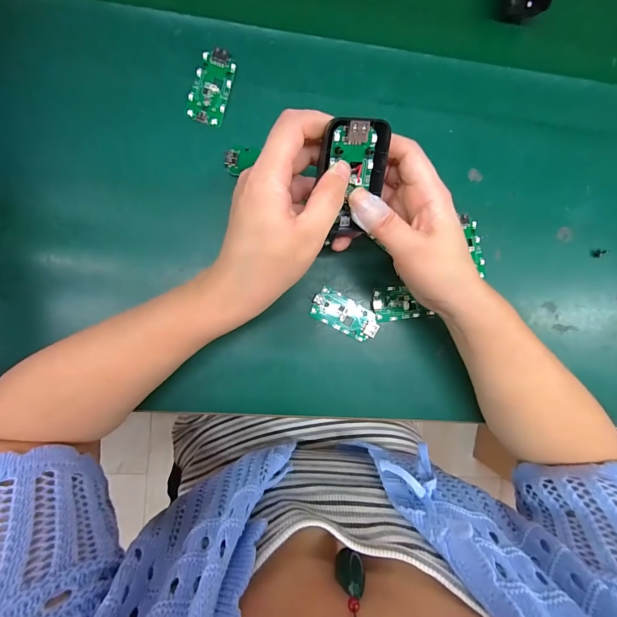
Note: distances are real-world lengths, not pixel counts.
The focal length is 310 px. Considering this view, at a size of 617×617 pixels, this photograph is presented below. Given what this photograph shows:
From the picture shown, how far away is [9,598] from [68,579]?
0.021 metres

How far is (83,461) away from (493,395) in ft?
1.013

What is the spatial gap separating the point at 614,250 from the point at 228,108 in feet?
1.317

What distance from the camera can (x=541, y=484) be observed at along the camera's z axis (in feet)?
0.785

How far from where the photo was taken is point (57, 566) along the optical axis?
14.8 cm

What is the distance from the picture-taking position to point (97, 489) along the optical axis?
20.1cm

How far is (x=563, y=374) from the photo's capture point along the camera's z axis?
245 millimetres

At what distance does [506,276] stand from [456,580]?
0.826ft

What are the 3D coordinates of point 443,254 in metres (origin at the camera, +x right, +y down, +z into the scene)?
(0.087, -0.035, 0.203)

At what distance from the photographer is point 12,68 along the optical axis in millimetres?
260

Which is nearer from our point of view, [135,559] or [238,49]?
[135,559]

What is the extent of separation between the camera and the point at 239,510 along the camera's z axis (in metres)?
0.187

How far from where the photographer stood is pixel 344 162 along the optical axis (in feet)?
0.644

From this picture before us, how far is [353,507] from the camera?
0.215m

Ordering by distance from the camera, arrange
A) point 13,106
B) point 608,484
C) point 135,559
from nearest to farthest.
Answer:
point 135,559
point 608,484
point 13,106

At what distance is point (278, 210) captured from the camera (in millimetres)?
171

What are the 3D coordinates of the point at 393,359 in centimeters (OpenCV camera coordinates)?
(8.1, 4.8, 29.9)

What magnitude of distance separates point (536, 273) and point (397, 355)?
16.3 cm

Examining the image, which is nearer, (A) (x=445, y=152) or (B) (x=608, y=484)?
(B) (x=608, y=484)

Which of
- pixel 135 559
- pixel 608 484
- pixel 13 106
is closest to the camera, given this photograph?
pixel 135 559

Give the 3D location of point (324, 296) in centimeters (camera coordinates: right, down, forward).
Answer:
(1.5, -1.1, 28.8)

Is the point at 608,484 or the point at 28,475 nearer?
the point at 28,475

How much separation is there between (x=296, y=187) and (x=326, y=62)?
15.3 centimetres
